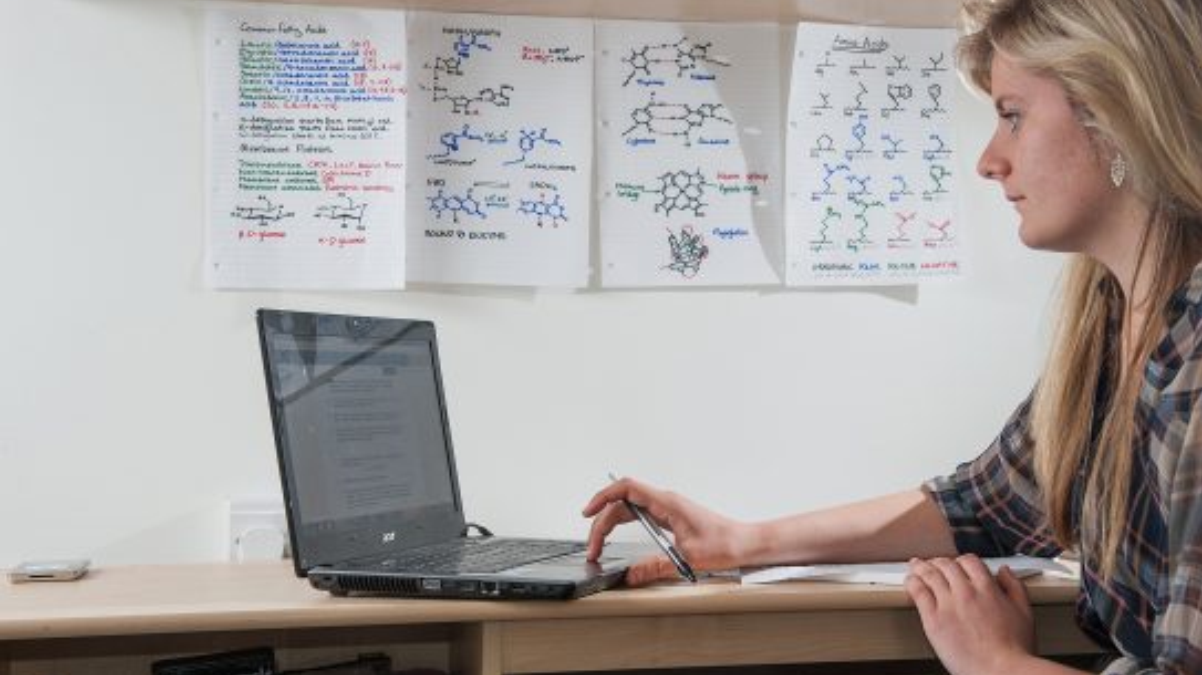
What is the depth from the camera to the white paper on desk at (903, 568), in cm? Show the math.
Edges: (739, 579), (1077, 566)
Actual span parallel to the image plane ~ 34.7 cm
Span in the image = sqrt((1077 - 739)**2 + (579 - 566)**2) = 338 px
Focal length ~ 1450 px
Distance = focal length * actual span / span in the image = 1450 * 34.7 / 338 = 148.9 cm
